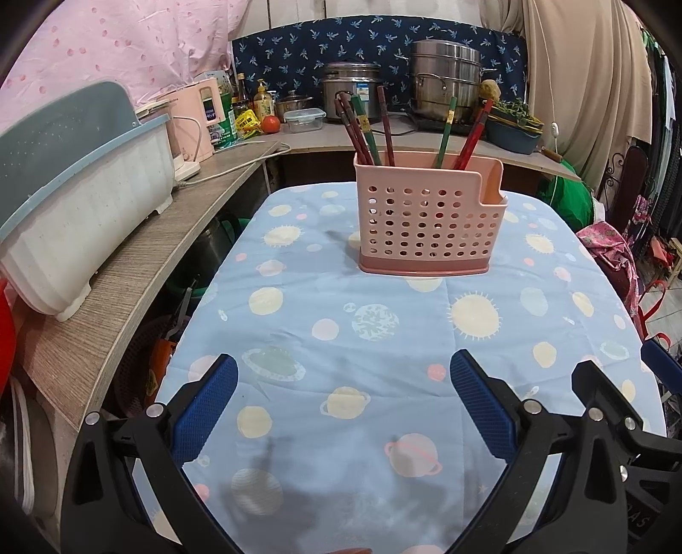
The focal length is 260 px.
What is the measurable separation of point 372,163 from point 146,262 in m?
0.332

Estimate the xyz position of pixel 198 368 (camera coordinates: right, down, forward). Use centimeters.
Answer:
(-16.3, 10.5, 25.3)

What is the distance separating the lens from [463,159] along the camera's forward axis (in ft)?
0.880

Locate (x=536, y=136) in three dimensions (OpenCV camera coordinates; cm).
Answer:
(67.8, -49.0, 62.8)

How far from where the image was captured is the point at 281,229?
17.46 inches

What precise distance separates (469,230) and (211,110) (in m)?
0.787

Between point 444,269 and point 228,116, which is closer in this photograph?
point 444,269

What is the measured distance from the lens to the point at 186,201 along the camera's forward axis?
430 millimetres

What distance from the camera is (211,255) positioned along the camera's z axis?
1.990 ft

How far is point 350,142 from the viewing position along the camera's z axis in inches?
27.69

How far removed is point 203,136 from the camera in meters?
0.602

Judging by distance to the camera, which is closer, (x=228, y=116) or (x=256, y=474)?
(x=256, y=474)

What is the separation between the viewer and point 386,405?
0.219 meters

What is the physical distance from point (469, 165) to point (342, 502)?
0.387 metres

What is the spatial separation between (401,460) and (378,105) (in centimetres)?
110.8

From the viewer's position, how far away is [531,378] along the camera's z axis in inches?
8.31
